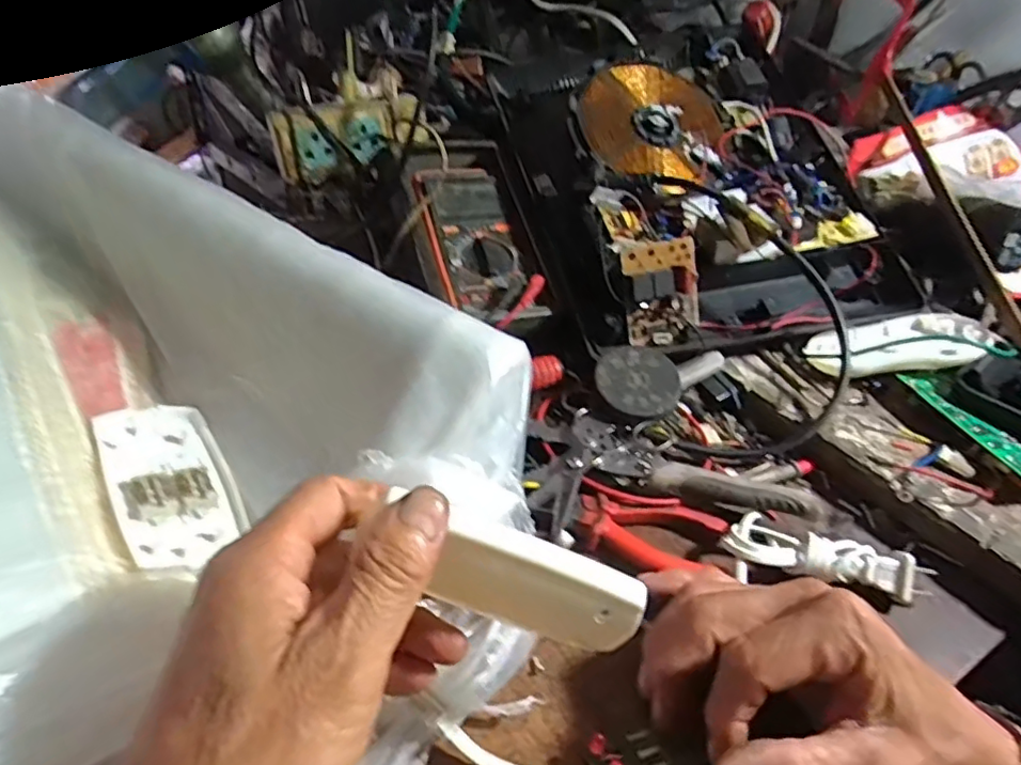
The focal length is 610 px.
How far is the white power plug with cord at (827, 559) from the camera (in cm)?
34.7
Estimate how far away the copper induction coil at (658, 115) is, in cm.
55.8
